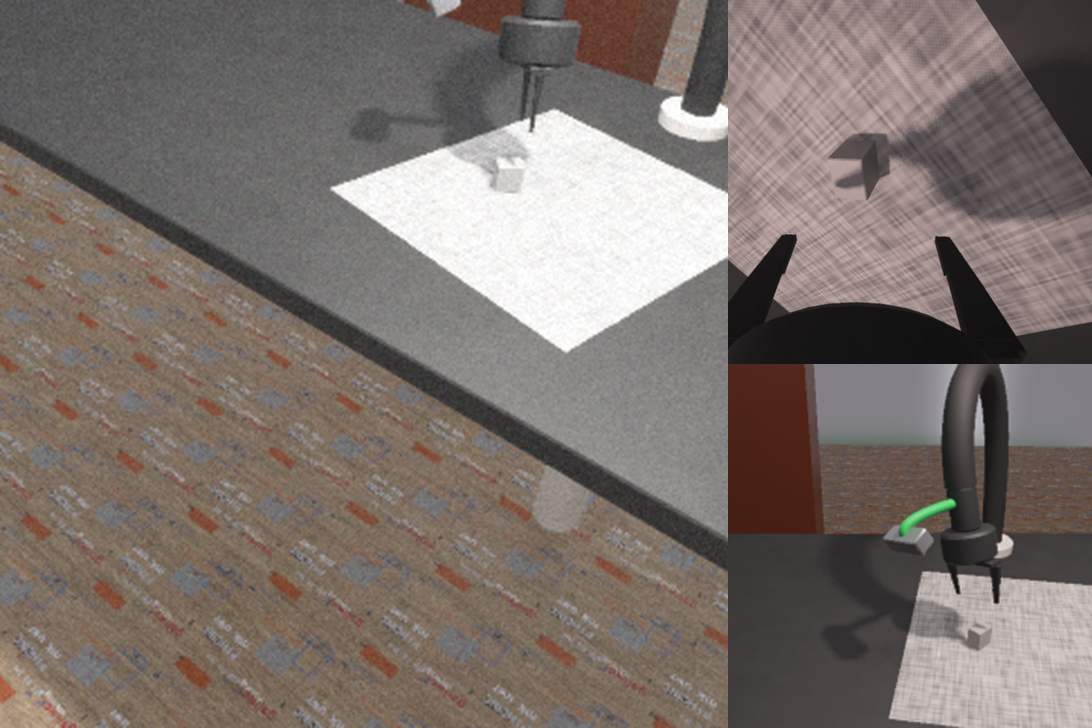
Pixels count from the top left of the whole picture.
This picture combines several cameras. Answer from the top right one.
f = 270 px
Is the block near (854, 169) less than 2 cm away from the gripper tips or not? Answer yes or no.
No.
